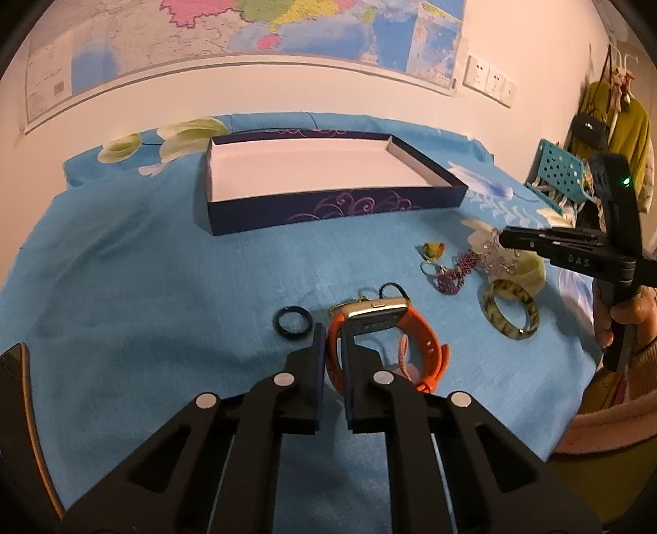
1. Checking: how far is pixel (132, 193) from my camera right now in mm?
222
2. What's the depth to pixel (251, 177) in mm?
267
3. the depth at pixel (293, 281) in mm?
170
4. Is it more than 350 mm from the camera to pixel (131, 224)?
nope
5. For pixel (351, 134) and pixel (432, 248), which is farther from the camera?
pixel (351, 134)
